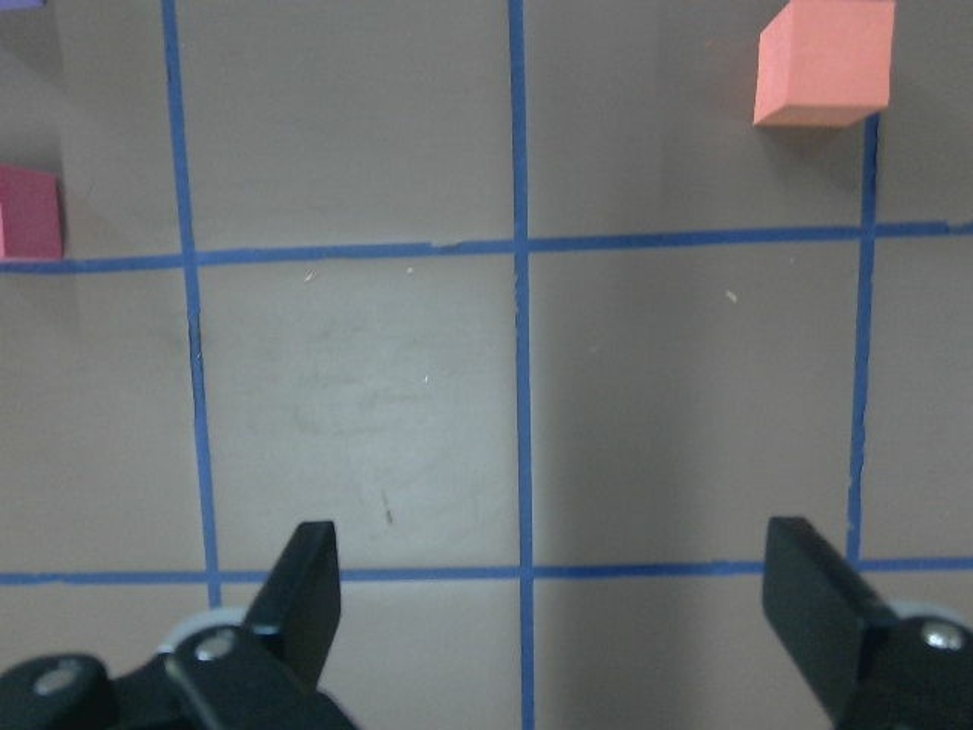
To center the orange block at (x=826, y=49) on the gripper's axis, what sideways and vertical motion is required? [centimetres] Move 17.6 centimetres to the right and 16.6 centimetres up.
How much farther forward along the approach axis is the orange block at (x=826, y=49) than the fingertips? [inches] About 12.0 inches, forward only.
